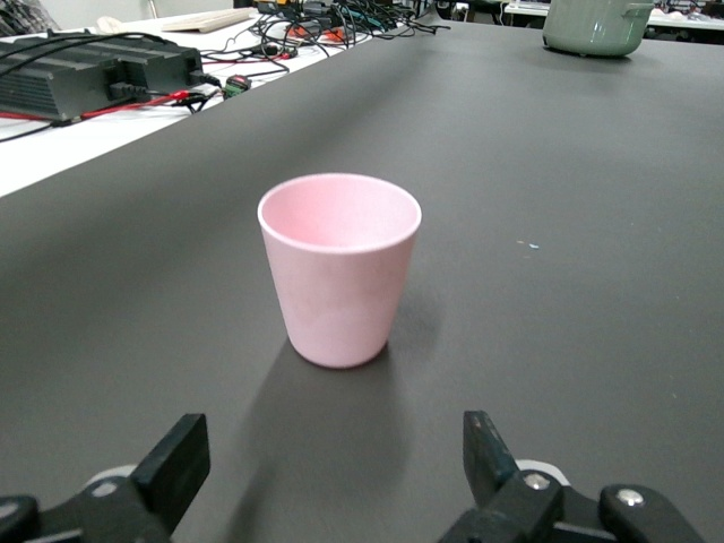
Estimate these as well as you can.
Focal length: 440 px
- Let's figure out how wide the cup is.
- 66 mm
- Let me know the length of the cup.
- 102 mm
